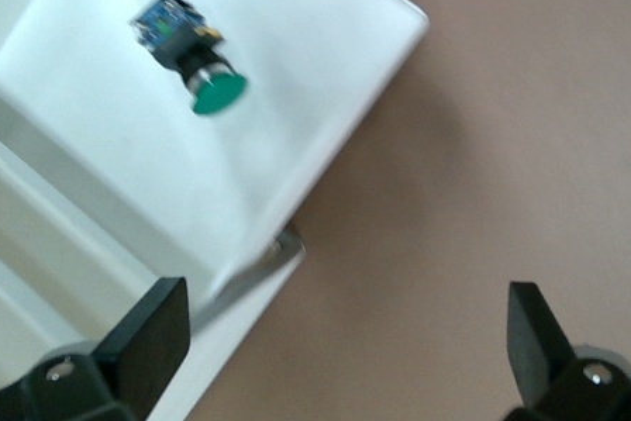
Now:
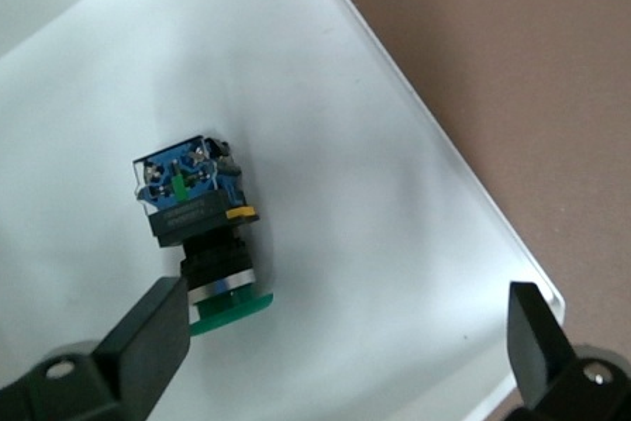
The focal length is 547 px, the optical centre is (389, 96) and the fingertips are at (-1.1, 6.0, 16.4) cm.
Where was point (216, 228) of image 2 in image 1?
[194, 45]
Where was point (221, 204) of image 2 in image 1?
[192, 29]
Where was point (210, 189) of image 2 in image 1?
[183, 22]
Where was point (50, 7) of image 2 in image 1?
out of view
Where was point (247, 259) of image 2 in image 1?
[220, 60]
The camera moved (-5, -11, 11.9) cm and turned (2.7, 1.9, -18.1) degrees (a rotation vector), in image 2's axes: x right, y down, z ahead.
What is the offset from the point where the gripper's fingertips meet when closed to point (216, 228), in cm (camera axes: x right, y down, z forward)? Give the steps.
Same point in image 1: (194, 45)
Lens distortion: small
Corrected for the turn = (194, 45) rotated by (-2.7, -1.9, 18.1) degrees = (197, 9)
Parallax in y = 9 - 228 = -219 px
Pixels from centre = 9 - 96 = -87 px
Depth = (focal length × move down - pixels from centre × move ahead) / parallax = (547 × (-11) - (-87) × 11.9) / (-219) = (-6017 - (-1035.3)) / (-219) = -4981.7 / (-219) = 22.7 cm
Right of the camera = (x - centre x) × depth / focal length = (216 - 389) × 22.7 / 547 = -7.2 cm
Down from the camera = (y - centre y) × depth / focal length = (228 - 96) × 22.7 / 547 = 5.5 cm
From the fingertips = (right, down, depth) - fingertips = (-7.2, 5.5, 22.7) - (-1.1, 6.0, 16.4) = (-6.1, -0.5, 6.3) cm
Between the fingers? no
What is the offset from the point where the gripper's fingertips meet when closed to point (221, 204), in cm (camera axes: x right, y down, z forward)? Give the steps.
Same point in image 1: (192, 29)
Lens distortion: small
Corrected for the turn = (192, 29) rotated by (-2.7, -1.9, 18.1) degrees = (200, -7)
Parallax in y = -7 - 204 = -211 px
Pixels from centre = -7 - 96 = -103 px
Depth = (focal length × move down - pixels from centre × move ahead) / parallax = (547 × (-11) - (-103) × 11.9) / (-211) = (-6017 - (-1225.7)) / (-211) = -4791.3 / (-211) = 22.7 cm
Right of the camera = (x - centre x) × depth / focal length = (221 - 389) × 22.7 / 547 = -7.0 cm
Down from the camera = (y - centre y) × depth / focal length = (204 - 96) × 22.7 / 547 = 4.5 cm
From the fingertips = (right, down, depth) - fingertips = (-7.0, 4.5, 22.7) - (-1.1, 6.0, 16.4) = (-5.9, -1.5, 6.3) cm
Between the fingers? no
